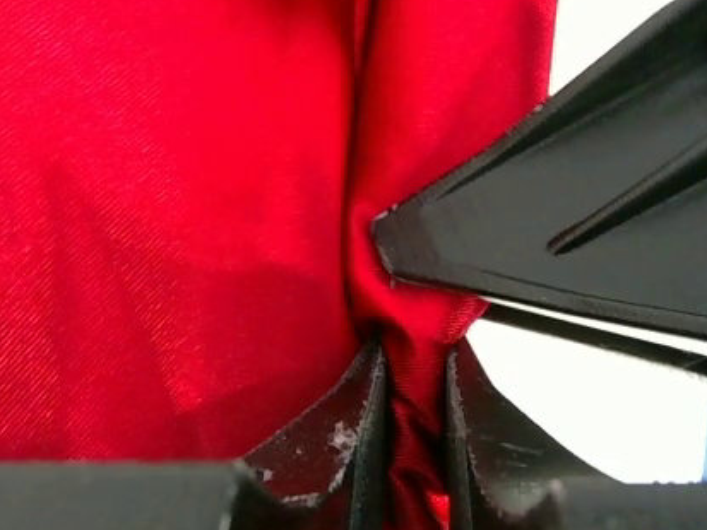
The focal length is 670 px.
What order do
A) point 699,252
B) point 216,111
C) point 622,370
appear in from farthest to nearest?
1. point 622,370
2. point 216,111
3. point 699,252

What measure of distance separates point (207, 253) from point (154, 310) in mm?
14

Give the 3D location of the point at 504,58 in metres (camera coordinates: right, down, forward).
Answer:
(0.031, -0.042, 0.135)

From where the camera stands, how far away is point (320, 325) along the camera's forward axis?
0.451 ft

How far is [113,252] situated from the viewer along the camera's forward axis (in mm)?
116

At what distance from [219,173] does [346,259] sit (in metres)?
0.03

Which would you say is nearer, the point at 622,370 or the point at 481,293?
the point at 481,293

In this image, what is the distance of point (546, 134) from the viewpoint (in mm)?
121

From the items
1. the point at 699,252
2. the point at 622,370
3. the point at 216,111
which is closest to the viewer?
the point at 699,252

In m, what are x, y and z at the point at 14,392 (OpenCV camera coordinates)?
(-0.052, 0.020, 0.108)

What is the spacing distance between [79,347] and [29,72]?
44 mm

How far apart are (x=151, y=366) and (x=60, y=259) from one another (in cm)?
2.4

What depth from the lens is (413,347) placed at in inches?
5.25

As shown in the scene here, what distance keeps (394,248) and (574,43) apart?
0.411 feet

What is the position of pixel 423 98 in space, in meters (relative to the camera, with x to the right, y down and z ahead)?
(0.014, -0.033, 0.133)

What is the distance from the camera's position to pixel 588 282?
0.364 ft

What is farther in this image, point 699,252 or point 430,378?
point 430,378

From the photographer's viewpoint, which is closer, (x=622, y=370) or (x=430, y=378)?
(x=430, y=378)

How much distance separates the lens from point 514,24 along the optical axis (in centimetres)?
13.5

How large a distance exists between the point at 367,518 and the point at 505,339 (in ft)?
0.38

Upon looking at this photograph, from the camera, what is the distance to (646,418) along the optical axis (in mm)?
276

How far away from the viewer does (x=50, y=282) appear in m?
0.11

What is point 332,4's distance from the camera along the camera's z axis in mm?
138
